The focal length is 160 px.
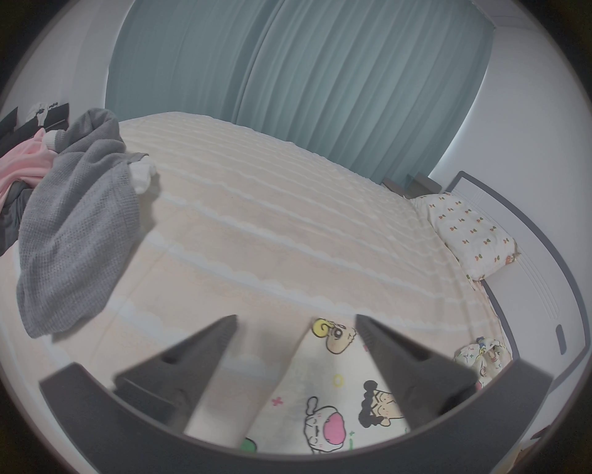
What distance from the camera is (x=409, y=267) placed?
0.972ft

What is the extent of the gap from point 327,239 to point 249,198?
14.8 centimetres

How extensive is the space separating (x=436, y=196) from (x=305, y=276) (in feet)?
3.796

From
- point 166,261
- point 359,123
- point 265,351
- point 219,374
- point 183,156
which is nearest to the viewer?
point 219,374

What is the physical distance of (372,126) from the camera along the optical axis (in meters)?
0.969

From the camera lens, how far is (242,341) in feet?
0.362

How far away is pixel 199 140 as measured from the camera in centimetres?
40.6

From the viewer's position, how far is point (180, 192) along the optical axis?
210mm

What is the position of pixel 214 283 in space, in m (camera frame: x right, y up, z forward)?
(-0.076, -0.043, 0.138)

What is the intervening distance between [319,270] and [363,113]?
1276 millimetres

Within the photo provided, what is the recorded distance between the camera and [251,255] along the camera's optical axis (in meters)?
0.179

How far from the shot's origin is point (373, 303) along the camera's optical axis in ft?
0.623

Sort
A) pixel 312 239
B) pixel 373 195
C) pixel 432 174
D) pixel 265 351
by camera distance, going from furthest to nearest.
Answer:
pixel 432 174
pixel 373 195
pixel 312 239
pixel 265 351

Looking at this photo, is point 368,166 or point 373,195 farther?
point 368,166

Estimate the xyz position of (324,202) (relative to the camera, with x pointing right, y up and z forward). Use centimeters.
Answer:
(7.1, 8.2, 36.9)

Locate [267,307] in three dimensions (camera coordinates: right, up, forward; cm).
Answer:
(-2.6, -6.5, 14.1)

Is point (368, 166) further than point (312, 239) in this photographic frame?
Yes

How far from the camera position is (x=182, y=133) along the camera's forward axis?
414mm

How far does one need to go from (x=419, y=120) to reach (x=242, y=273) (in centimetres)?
162.0

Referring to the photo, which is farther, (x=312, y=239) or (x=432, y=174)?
(x=432, y=174)

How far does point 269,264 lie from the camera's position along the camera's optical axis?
0.180 meters

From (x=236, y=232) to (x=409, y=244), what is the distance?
1.441ft

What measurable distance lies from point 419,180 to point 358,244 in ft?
4.506
